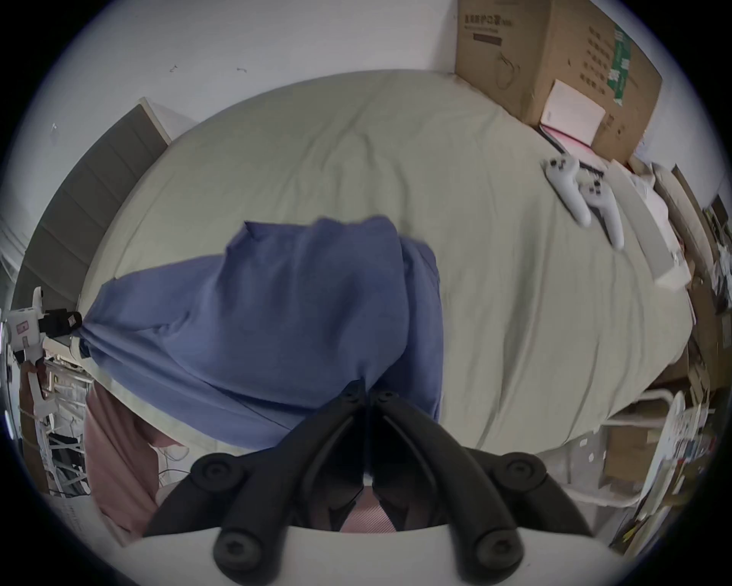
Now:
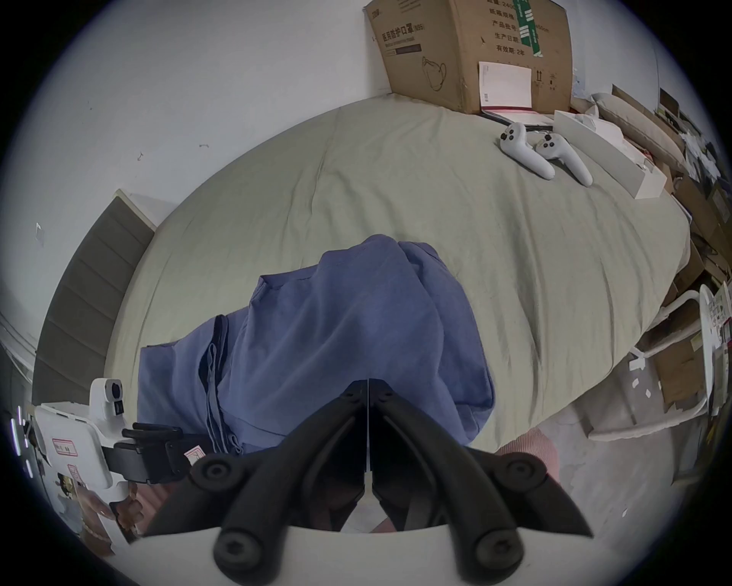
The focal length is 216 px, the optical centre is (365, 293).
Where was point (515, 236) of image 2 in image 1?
[525, 274]
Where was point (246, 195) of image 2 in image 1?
[265, 131]
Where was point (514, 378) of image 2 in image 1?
[466, 422]
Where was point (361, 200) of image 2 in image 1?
[379, 174]
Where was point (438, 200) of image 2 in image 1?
[460, 202]
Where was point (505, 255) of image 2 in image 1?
[507, 291]
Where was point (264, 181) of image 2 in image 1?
[289, 122]
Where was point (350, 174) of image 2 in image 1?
[378, 142]
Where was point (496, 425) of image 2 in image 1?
hidden
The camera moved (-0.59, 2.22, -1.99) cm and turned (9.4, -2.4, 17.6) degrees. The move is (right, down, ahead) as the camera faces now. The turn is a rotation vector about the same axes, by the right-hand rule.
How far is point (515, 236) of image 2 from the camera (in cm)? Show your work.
Match in image 1: (525, 274)
Lens distortion: too large to triangulate
Estimated depth: about 19.0 cm
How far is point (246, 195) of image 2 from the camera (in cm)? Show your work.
Match in image 1: (265, 131)
Lens distortion: too large to triangulate
Estimated depth: about 43.7 cm
